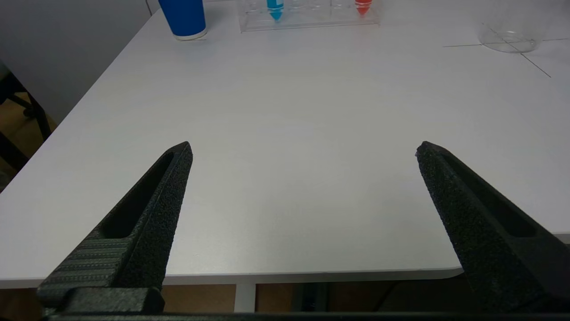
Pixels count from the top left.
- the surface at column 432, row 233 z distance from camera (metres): 0.22
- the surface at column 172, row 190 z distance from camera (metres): 0.10
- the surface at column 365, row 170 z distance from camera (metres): 0.26
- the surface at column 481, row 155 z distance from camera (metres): 0.27
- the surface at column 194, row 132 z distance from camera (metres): 0.32
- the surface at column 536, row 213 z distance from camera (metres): 0.22
